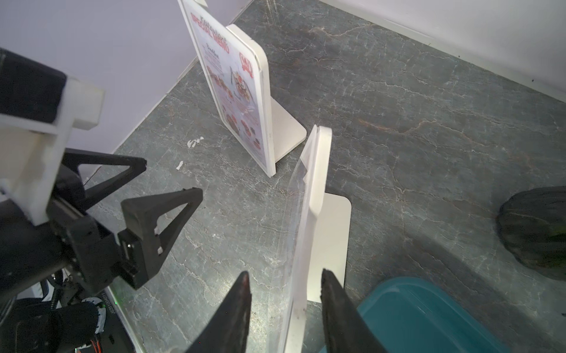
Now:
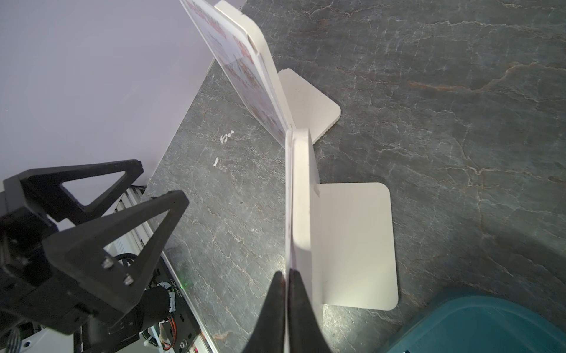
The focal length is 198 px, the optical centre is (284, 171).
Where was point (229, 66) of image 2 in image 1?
[218, 76]
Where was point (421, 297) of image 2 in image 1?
[362, 291]
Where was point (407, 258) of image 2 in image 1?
[353, 258]
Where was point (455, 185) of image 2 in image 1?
[388, 200]
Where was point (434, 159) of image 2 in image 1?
[374, 179]
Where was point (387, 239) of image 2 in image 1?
[338, 242]
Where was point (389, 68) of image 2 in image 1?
[345, 106]
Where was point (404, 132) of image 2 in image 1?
[354, 157]
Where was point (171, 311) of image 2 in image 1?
[97, 331]
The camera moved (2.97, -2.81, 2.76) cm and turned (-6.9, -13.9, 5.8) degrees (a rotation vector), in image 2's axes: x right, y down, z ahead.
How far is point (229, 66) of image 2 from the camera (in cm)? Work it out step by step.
Same point in image 1: (218, 76)
Lens distortion: small, but non-square pixels can throw off triangulation
Estimated depth ≈ 24.5 cm
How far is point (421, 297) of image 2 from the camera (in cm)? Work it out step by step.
Same point in image 1: (362, 291)
Lens distortion: small, but non-square pixels can throw off triangulation
Estimated depth ≈ 23.6 cm
